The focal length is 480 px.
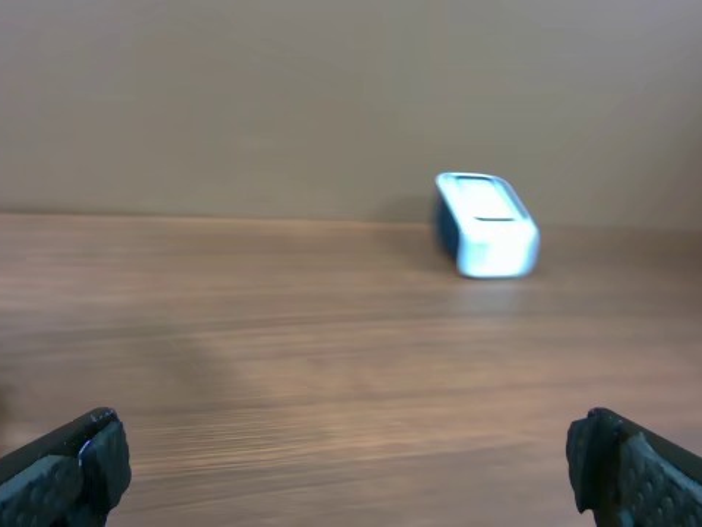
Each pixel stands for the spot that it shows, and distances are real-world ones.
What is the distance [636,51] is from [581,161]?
5.95 inches

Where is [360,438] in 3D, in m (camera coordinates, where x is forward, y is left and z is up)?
(0.326, -0.007, -0.120)

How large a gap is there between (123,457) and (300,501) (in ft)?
0.684

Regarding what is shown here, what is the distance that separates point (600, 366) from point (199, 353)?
35.3cm

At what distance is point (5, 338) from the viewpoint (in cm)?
37.1

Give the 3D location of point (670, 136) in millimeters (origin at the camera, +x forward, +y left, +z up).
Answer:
(682, -467, 185)

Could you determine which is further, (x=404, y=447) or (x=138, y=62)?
(x=138, y=62)

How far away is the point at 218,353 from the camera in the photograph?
38.5cm

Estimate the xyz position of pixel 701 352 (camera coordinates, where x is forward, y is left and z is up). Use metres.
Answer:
(0.471, -0.354, -0.089)

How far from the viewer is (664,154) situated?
27.46 inches

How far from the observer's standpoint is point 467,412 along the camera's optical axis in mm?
360

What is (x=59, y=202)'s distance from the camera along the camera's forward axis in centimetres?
57.1

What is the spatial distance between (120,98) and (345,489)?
0.472 m

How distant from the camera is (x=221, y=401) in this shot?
34.1 cm

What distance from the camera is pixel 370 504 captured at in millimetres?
283

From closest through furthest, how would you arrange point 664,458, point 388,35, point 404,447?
point 664,458, point 404,447, point 388,35

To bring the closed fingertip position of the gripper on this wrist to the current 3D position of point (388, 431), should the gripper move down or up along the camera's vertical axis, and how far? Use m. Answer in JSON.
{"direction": "down", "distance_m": 0.084}

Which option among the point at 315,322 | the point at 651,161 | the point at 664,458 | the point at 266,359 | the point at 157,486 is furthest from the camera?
the point at 651,161

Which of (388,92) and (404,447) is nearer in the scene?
(404,447)

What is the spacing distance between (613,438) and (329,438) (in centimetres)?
26.2

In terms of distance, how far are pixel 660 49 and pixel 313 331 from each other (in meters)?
0.585

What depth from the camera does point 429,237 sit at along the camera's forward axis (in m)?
0.630

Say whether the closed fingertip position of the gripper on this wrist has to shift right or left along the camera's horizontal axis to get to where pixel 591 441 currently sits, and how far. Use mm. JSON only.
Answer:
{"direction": "right", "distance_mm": 47}

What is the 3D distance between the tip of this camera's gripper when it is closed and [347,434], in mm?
248

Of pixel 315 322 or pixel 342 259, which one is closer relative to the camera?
pixel 315 322

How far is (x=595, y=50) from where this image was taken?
1.957 feet

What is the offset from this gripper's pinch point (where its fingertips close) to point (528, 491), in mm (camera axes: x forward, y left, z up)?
(208, -115, -113)
